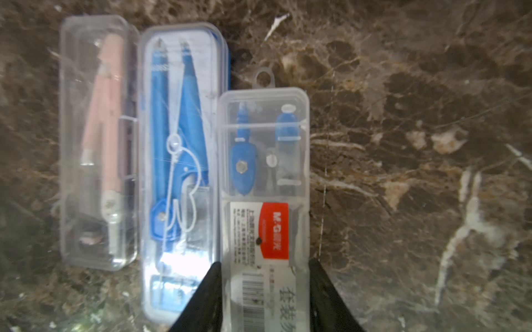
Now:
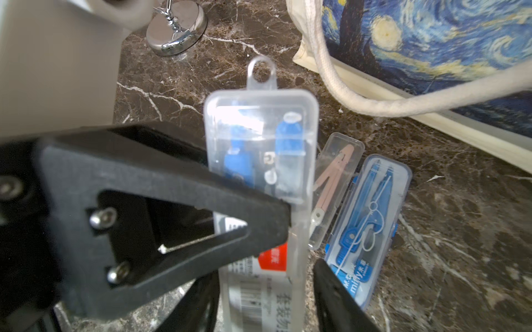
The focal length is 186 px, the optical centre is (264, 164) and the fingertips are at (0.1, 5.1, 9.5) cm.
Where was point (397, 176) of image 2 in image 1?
[199, 58]
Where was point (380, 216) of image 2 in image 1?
[191, 157]
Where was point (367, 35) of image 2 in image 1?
out of view
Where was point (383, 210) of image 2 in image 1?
[193, 143]
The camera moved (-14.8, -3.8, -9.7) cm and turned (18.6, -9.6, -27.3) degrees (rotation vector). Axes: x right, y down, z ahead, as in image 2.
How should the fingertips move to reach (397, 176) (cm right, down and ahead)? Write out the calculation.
In image 1: (199, 58)
Lens distortion: small
Without the rotation = (199, 58) rotated by (-18.6, 9.6, 27.3) degrees = (271, 119)
Shift in x = 271 - 397 = -126 px
Pixels from centre = 271 - 264 = 7 px
Depth = (focal length * move right - pixels from centre * move ahead) / shift = (186 * (-14.8) - 7 * (-9.7)) / (-126) = (-2752.8 - (-67.9)) / (-126) = -2684.9 / (-126) = 21.3 cm
Right of the camera = (x - centre x) * depth / focal length = (397 - 264) * 21.3 / 186 = 15.2 cm
Down from the camera = (y - centre y) * depth / focal length = (176 - 164) * 21.3 / 186 = 1.4 cm
From the fingertips = (right, down, depth) - fingertips = (15.2, 1.4, 21.3) - (0.1, 5.1, 9.5) = (15.1, -3.7, 11.8) cm
Between the fingers? no
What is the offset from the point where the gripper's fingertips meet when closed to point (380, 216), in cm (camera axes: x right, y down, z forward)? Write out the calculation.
In image 1: (191, 157)
Lens distortion: small
Without the rotation = (191, 157) rotated by (-18.6, 9.6, 27.3) degrees = (220, 190)
Shift in x = 220 - 380 = -160 px
Pixels from centre = 220 - 264 = -44 px
Depth = (focal length * move right - pixels from centre * move ahead) / shift = (186 * (-14.8) - (-44) * (-9.7)) / (-160) = (-2752.8 - 426.8) / (-160) = -3179.6 / (-160) = 19.9 cm
Right of the camera: about 12.4 cm
Down from the camera: about 5.1 cm
From the fingertips = (right, down, depth) - fingertips = (12.4, 5.1, 19.9) - (0.1, 5.1, 9.5) = (12.3, 0.0, 10.4) cm
Between the fingers? no
